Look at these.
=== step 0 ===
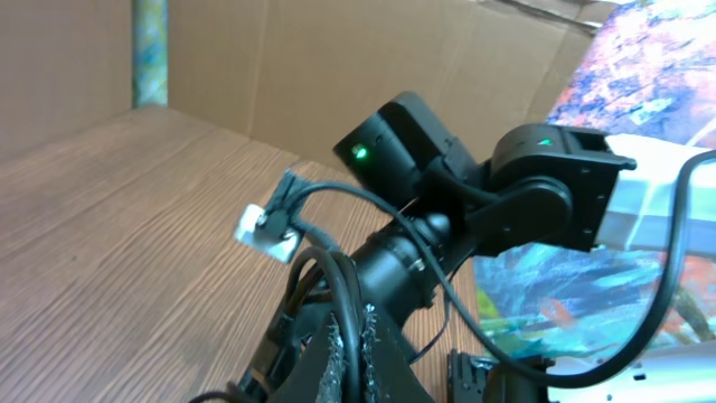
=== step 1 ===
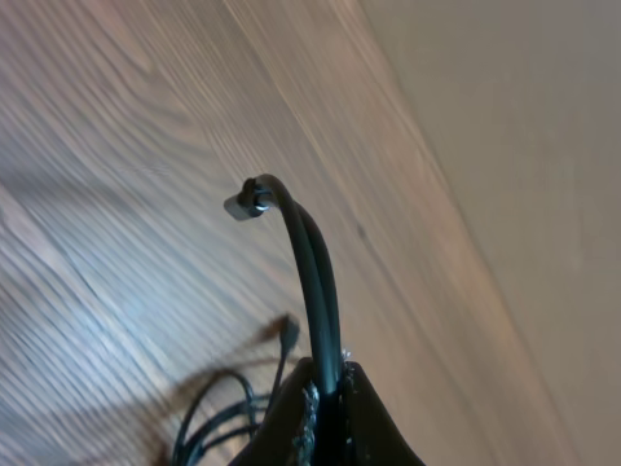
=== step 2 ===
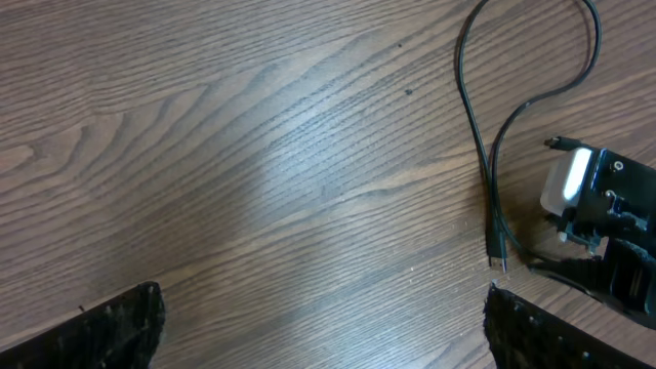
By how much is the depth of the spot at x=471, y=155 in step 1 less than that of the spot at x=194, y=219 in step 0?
11 centimeters
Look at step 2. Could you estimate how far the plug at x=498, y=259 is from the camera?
31 centimeters
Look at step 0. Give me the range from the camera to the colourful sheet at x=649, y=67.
66 centimeters
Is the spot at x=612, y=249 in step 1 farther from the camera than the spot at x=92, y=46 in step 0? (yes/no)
no
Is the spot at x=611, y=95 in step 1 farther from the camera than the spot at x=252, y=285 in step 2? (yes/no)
yes
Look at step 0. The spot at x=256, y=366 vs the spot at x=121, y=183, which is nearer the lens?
the spot at x=256, y=366
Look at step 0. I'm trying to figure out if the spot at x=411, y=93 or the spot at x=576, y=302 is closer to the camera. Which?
the spot at x=411, y=93
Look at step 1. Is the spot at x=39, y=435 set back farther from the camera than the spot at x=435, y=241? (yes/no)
no
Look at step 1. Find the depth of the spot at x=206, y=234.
31 centimeters
